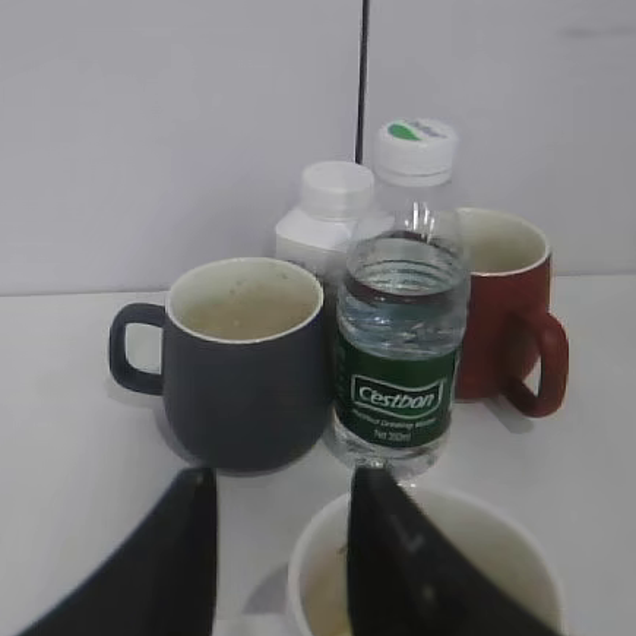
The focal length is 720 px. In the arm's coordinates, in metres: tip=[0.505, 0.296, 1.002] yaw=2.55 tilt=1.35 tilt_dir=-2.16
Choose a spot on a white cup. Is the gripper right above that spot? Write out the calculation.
White cup: at (499, 563)
Spot straight below the gripper: below the image
Offset right in the image ≈ 0.071 m
Offset up in the image ≈ 0.072 m
Image right, in the arm's axes = (cos(yaw), sin(yaw)) = (cos(2.55), sin(2.55)) = (-0.830, 0.558)
Image up, in the arm's axes = (-sin(yaw), cos(yaw)) = (-0.558, -0.830)
Move = offset right × image right + offset up × image up = 0.071 × (-0.830, 0.558) + 0.072 × (-0.558, -0.830) = (-0.099, -0.020) m
New position = tip + move = (0.505, 0.296) + (-0.099, -0.020) = (0.406, 0.276) m
Distance to move = √((-0.099)² + (-0.020)²) = 0.101 m
Lined up (within 0.02 m)? 0.101 ≥ 0.02, so no
